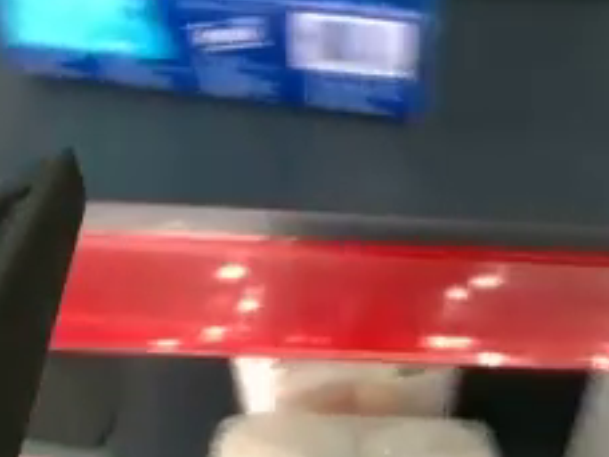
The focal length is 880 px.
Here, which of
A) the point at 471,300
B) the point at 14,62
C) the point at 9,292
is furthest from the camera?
the point at 14,62

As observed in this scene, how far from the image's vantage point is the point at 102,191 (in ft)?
1.01

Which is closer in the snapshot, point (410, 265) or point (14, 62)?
point (410, 265)

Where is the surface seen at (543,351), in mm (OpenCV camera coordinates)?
(80, 41, 290)

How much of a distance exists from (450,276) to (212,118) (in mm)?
111

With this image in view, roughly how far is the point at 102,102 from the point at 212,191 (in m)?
0.07

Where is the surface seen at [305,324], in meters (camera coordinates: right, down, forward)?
(0.001, 0.032, 0.293)

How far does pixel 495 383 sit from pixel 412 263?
482 millimetres

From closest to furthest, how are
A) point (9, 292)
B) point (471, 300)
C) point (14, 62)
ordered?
point (9, 292), point (471, 300), point (14, 62)

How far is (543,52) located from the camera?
363 mm

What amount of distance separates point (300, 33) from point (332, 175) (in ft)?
0.17

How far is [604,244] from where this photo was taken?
0.956ft

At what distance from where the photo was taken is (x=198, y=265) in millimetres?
293

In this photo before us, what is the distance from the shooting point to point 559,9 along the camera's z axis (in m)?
0.39

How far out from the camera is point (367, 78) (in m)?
0.32

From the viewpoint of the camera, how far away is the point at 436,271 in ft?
0.95

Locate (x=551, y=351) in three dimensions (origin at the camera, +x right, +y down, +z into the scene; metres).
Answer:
(0.083, 0.041, 0.290)

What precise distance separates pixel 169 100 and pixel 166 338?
0.323ft

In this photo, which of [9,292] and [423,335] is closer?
[9,292]

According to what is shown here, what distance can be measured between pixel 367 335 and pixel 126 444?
0.49 meters

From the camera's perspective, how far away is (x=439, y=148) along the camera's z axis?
321 mm

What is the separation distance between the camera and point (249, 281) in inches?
11.49
